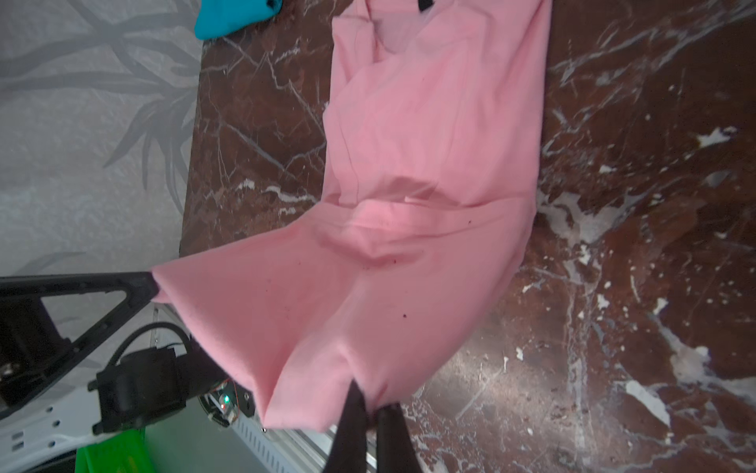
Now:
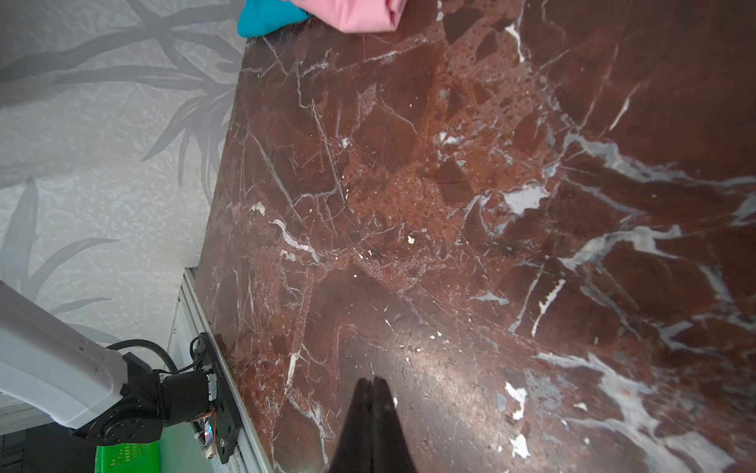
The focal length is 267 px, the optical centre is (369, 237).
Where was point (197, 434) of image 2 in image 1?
[210, 412]
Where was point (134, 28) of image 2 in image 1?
[85, 35]
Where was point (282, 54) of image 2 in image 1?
[249, 49]
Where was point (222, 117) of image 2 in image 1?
[182, 120]
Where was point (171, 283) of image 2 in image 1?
hidden
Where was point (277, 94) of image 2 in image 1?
[249, 83]
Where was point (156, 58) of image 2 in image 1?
[110, 64]
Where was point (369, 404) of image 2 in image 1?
on the gripper
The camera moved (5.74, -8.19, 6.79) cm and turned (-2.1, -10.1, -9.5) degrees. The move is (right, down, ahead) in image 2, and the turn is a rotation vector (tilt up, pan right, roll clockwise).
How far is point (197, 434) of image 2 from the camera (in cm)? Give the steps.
Same point in image 1: (210, 412)
Lens distortion: small, but non-square pixels can throw off triangulation
Estimated depth ~ 45.0 cm
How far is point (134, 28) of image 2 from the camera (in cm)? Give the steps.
Same point in image 1: (85, 35)
Lens distortion: small, but non-square pixels can throw off triangulation
Estimated depth ~ 45.5 cm
